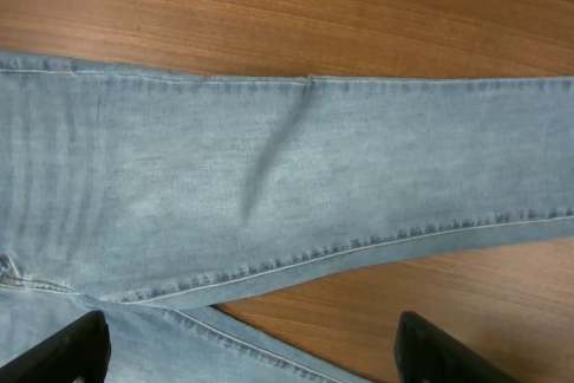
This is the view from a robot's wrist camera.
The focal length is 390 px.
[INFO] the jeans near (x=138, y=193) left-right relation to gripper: left
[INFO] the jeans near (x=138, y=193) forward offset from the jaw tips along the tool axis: 26.1cm
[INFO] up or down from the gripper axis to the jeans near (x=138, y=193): down
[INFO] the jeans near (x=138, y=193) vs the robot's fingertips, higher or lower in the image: higher
